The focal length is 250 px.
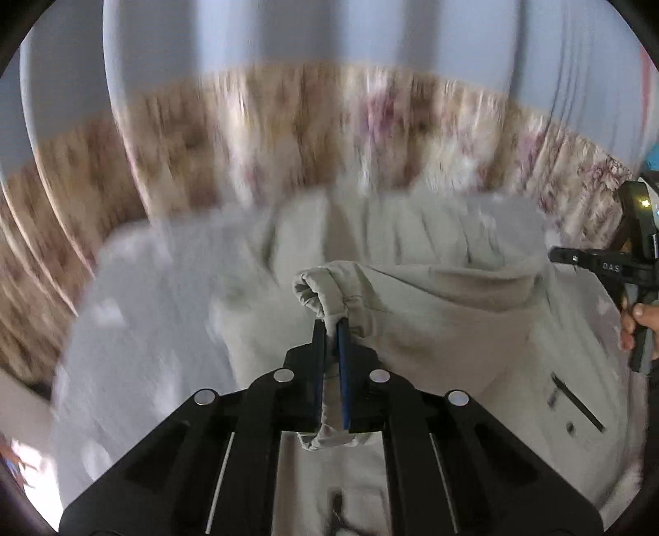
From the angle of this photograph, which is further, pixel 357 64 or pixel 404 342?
pixel 357 64

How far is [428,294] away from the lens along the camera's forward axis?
166 mm

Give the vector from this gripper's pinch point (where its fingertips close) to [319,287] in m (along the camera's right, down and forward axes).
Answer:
(-0.005, -0.023, -0.007)

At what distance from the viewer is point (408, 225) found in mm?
303

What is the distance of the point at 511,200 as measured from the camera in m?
0.504

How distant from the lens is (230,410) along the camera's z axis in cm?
6.3

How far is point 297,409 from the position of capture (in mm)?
64

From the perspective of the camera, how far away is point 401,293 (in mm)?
162

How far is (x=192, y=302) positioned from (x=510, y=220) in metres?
0.601

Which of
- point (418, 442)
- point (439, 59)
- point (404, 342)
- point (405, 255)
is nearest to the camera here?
point (418, 442)

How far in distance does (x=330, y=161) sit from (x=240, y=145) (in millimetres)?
229

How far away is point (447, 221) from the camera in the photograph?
30.9 centimetres

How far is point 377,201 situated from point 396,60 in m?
0.281

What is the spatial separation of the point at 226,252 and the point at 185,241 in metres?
0.092

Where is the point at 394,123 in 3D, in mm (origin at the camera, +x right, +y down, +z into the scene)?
(124, -269, 422)

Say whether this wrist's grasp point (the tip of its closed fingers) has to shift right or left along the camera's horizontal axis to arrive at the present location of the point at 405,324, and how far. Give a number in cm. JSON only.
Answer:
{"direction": "right", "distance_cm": 4.9}

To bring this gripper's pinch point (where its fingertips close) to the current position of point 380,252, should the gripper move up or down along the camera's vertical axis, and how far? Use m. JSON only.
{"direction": "up", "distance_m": 0.048}

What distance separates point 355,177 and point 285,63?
291 millimetres

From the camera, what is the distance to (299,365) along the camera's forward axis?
0.262ft

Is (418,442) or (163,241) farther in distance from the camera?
(163,241)

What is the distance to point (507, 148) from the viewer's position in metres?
0.515

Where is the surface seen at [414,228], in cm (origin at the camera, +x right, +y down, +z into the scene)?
(10.4, -4.4, 30.0)

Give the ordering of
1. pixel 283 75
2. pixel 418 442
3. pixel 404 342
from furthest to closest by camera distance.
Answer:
pixel 283 75 → pixel 404 342 → pixel 418 442

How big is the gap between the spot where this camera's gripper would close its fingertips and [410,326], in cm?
5.9

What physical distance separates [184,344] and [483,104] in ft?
2.193

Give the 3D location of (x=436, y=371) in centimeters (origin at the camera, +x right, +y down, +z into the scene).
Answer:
(7.2, 7.3, 15.1)

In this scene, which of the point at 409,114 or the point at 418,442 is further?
the point at 409,114
